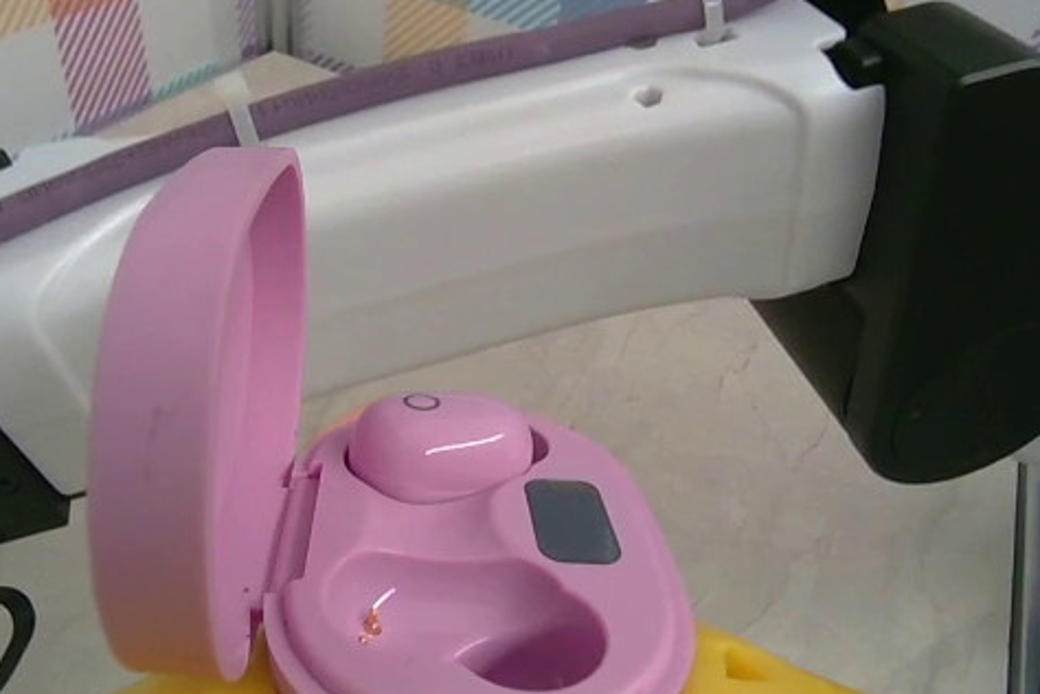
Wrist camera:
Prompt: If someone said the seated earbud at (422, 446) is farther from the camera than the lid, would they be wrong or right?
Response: Right

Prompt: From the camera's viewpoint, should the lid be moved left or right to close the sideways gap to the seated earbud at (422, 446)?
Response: Right

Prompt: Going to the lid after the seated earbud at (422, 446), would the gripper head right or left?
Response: Left

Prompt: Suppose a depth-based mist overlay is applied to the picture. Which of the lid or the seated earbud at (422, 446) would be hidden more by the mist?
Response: The seated earbud

